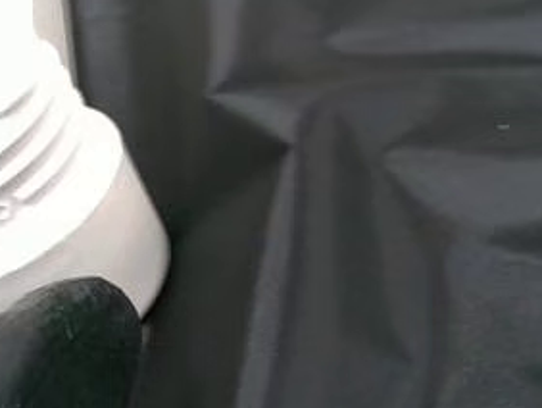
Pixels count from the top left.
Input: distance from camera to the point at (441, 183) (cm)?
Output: Maybe 17.9cm.
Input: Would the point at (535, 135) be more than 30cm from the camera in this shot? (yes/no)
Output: No
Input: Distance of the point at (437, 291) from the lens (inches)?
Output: The camera is 6.3in from the point at (437, 291).
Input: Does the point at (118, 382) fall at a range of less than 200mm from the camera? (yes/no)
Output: Yes
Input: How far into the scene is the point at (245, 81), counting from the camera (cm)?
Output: That's 22.7cm.
